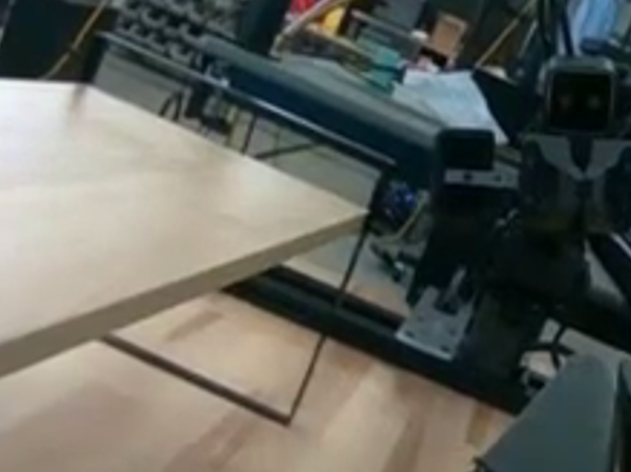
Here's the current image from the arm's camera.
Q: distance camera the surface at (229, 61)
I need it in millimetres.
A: 1016
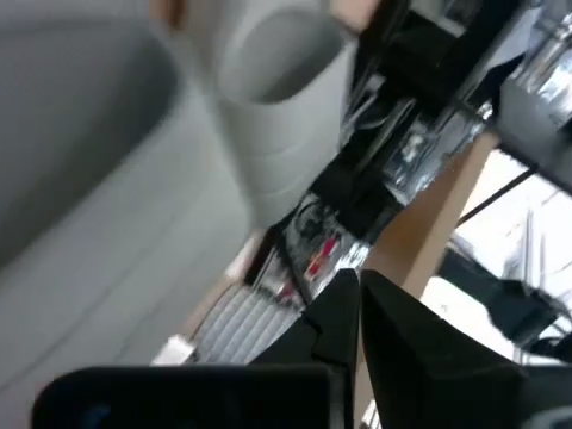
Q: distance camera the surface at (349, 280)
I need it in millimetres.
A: 93
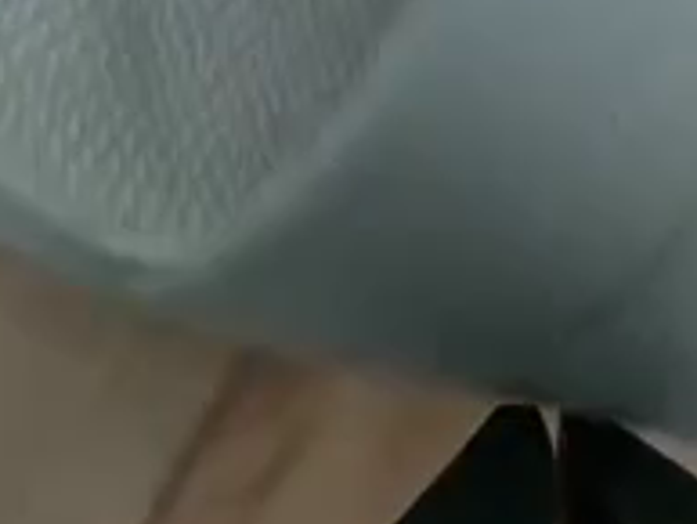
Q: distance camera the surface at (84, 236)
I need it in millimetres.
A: 84
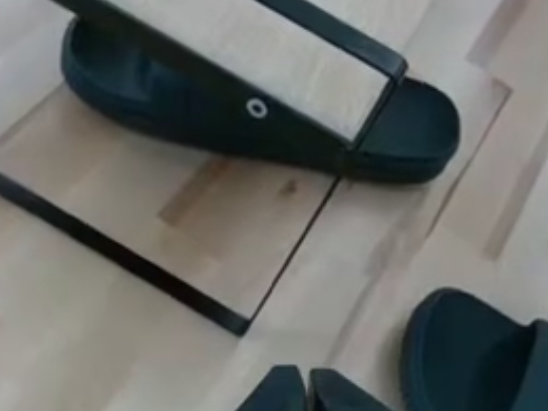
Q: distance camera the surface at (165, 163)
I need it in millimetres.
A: 392
